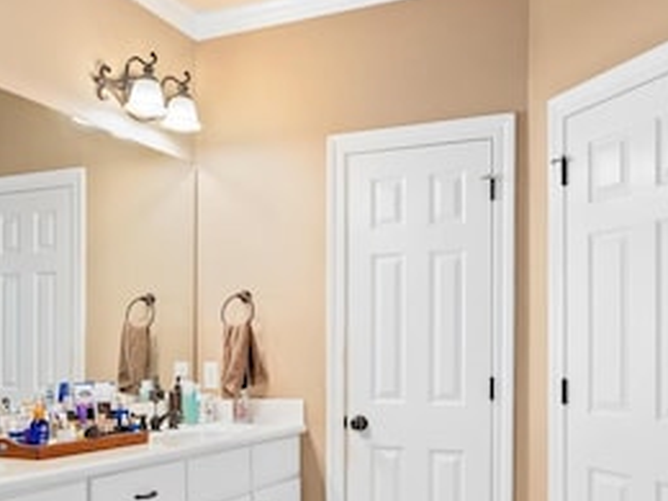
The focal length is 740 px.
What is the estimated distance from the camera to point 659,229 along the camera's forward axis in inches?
90.3

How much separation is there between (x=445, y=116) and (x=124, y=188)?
4.42 feet

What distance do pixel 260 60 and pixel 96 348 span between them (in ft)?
4.86

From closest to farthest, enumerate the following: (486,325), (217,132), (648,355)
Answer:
1. (648,355)
2. (486,325)
3. (217,132)

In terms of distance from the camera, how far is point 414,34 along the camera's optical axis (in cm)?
320

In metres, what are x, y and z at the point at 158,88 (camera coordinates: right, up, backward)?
(-0.73, 0.65, -3.24)

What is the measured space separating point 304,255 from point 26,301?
1.14 meters

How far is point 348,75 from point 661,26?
1.31 meters

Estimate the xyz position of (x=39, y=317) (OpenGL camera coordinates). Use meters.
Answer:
(-1.07, -0.25, -2.71)

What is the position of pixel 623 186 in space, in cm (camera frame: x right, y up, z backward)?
(94, 20, -245)

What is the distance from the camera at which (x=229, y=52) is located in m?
3.57

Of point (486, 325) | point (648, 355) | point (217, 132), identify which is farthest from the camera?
point (217, 132)

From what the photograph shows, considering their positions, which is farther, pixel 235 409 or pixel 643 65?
pixel 235 409

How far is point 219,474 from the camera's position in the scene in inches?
101

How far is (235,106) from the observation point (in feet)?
11.5

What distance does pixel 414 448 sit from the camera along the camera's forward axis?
2926mm

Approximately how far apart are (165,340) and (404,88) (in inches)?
57.9

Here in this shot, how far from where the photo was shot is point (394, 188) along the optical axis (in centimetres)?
312

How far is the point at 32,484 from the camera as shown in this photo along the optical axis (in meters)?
1.80

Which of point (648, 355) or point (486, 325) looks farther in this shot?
point (486, 325)

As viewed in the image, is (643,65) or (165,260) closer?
(643,65)

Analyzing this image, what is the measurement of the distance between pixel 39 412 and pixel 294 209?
1.40 meters

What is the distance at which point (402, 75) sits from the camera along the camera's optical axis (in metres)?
3.19
